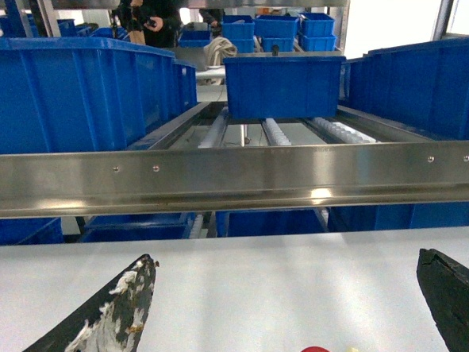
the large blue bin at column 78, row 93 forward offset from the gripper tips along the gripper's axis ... 14 in.
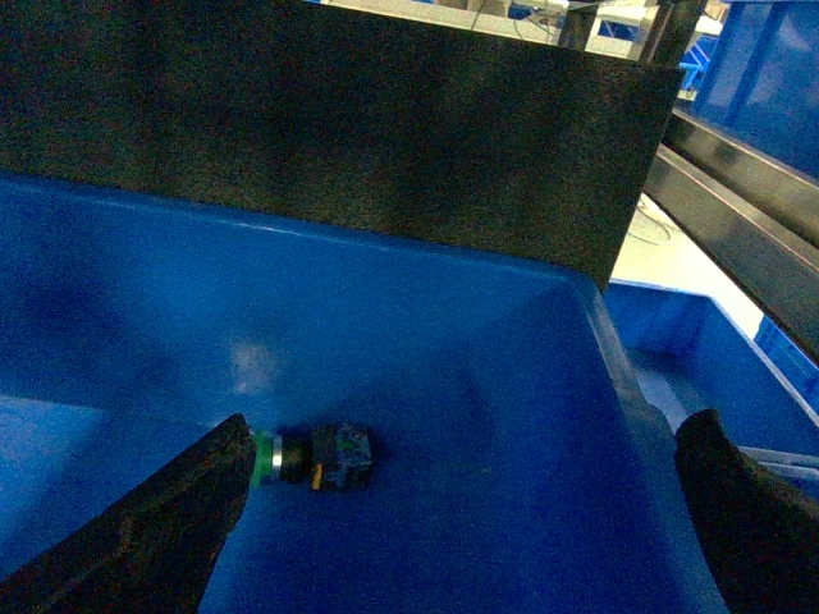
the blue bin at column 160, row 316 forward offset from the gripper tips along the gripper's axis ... 8 in.
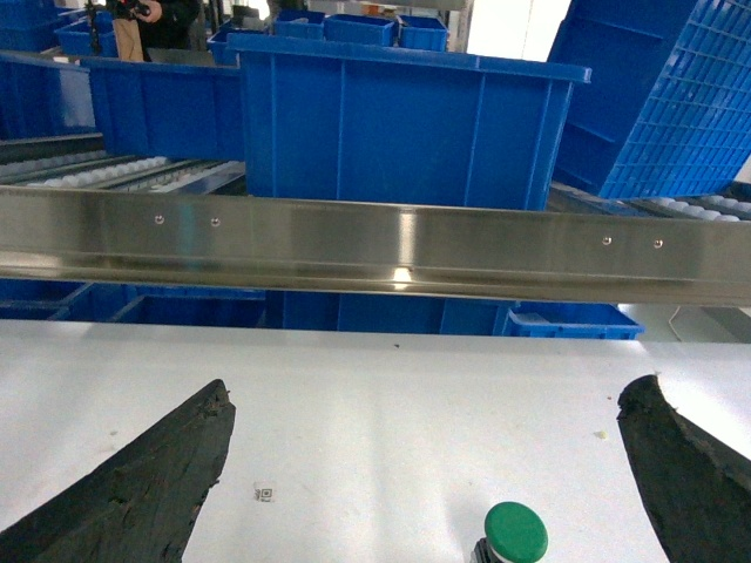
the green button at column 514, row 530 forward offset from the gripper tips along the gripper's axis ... 4 in.
